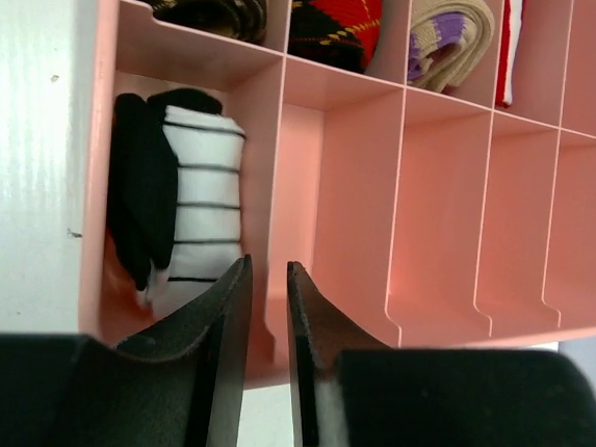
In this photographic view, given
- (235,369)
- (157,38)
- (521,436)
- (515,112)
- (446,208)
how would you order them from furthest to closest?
(515,112) > (446,208) > (157,38) > (235,369) > (521,436)

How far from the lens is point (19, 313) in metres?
0.17

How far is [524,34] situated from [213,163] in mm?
214

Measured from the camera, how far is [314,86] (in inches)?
7.27

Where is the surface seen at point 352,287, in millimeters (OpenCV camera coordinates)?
(27, 32, 207)

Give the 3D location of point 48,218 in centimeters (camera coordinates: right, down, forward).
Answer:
(-11.1, -0.2, 17.6)

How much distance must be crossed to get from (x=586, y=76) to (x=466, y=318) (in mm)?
183

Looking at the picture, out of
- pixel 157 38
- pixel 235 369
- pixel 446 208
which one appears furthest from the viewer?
pixel 446 208

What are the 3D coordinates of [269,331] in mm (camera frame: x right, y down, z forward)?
(-11, 41, 154)

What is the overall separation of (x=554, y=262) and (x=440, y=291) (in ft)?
0.35

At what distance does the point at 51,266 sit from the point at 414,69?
0.20m

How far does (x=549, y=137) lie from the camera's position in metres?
0.24

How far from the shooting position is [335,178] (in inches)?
8.73

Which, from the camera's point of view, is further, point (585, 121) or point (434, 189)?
point (585, 121)

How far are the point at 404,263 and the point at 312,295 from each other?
16.4 centimetres

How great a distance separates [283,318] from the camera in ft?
0.65

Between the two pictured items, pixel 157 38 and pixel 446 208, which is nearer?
pixel 157 38

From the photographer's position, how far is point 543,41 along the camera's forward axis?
0.801ft

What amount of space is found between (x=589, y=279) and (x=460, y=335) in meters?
0.13

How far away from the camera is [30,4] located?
0.546 feet

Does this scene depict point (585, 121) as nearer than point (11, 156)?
No

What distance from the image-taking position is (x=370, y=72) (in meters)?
0.19

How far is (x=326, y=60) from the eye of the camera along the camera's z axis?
0.560 feet
